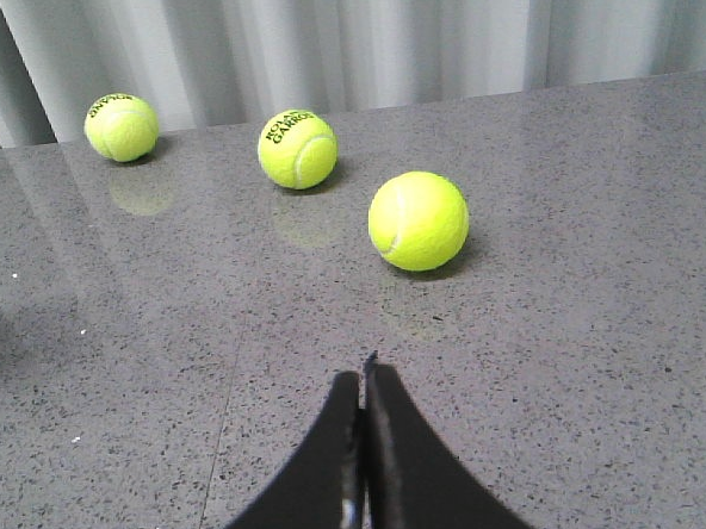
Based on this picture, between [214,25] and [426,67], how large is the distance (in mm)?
234

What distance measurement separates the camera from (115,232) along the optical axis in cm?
48.8

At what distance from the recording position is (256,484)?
28.5cm

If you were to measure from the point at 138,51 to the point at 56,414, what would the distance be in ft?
1.440

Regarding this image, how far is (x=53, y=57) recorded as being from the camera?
24.97 inches

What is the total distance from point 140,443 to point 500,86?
1.745 feet

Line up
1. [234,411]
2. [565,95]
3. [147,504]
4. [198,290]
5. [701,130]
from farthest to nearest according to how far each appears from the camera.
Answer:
[565,95], [701,130], [198,290], [234,411], [147,504]

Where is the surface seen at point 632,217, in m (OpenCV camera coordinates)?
(0.203, -0.034, 0.427)

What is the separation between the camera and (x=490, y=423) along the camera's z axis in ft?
0.975

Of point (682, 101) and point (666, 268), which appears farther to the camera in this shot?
point (682, 101)

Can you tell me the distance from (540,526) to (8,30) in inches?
27.25

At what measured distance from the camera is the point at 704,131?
1.706ft

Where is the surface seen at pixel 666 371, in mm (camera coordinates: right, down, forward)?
(164, 56, 312)

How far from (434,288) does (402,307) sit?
0.027 meters

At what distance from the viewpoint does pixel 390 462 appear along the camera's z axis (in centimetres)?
8.1

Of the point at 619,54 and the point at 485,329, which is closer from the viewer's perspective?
the point at 485,329

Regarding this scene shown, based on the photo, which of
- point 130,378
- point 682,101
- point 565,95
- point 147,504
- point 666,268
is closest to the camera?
point 147,504

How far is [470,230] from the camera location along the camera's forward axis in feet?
1.428

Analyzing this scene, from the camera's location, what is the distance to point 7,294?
17.07 inches

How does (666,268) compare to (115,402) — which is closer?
(115,402)

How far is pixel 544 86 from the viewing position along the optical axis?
0.673 m

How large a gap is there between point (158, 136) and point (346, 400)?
0.565 m

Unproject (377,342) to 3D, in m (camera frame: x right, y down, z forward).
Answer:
(0.015, 0.047, 0.351)
